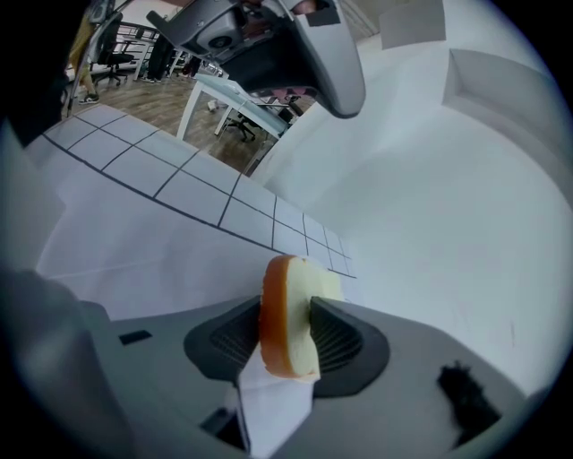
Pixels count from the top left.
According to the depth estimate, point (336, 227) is 16.9 inches from the camera.
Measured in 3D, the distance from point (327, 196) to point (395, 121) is 13.9 inches.
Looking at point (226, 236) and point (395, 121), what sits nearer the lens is point (226, 236).
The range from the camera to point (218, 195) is 5.9 inches.
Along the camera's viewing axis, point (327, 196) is 20.1 inches out.
